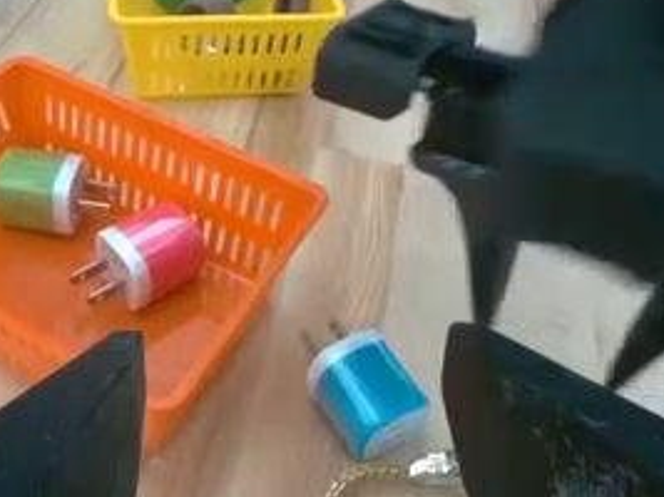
**Sweeping your eyes across from the left edge, would the green plug at pixel x=36, y=190 be seen before or after the midpoint?**
before

**Swinging the camera right or left would put the pink plug at pixel x=135, y=252 farther from the centre of view. Which is it?**
right

